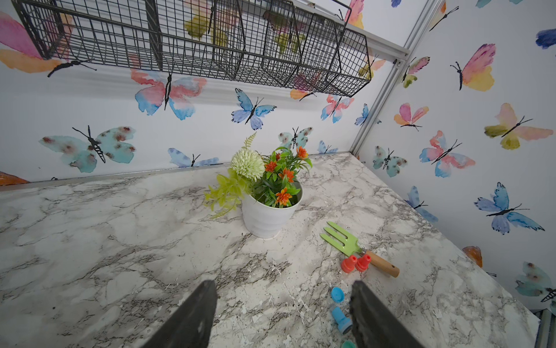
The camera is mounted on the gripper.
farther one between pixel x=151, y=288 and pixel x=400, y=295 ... pixel x=400, y=295
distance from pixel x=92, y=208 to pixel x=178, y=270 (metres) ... 0.217
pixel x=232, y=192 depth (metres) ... 0.316
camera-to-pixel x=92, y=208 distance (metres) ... 0.383
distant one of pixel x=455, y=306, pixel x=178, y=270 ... pixel x=455, y=306
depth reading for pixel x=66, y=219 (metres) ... 0.356
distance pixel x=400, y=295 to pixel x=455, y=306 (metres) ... 0.147
